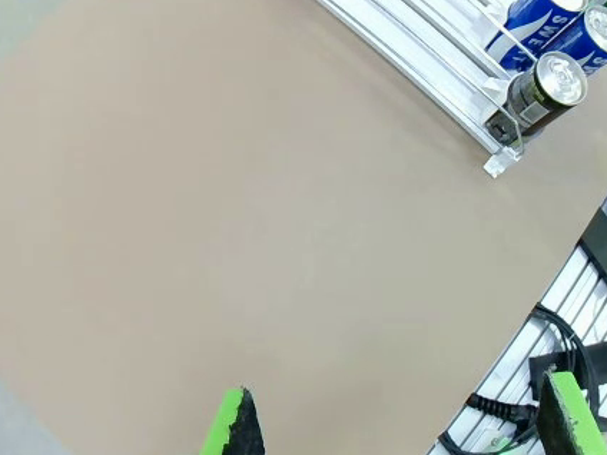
How far away does the spot at (560,295) sit from the point where this was shot?
(a) 86.1in (b) 158.3in (c) 46.9in (d) 25.5in
Answer:
(d) 25.5in
Please tell me the depth of the spot at (228,219) as seen from the camera.
(a) 27.2in (b) 18.6in (c) 12.7in (d) 8.7in
Answer:
(b) 18.6in
Which is nearer in depth, the spot at (16,232) or the spot at (457,13)?
(a) the spot at (457,13) (b) the spot at (16,232)
Answer:
(b) the spot at (16,232)
